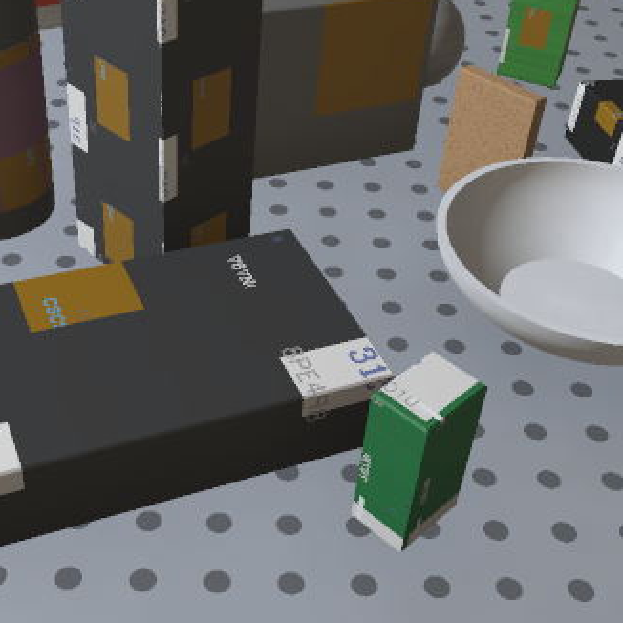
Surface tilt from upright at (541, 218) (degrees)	48°
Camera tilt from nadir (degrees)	51°
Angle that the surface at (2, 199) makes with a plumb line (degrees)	0°
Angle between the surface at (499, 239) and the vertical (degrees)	51°
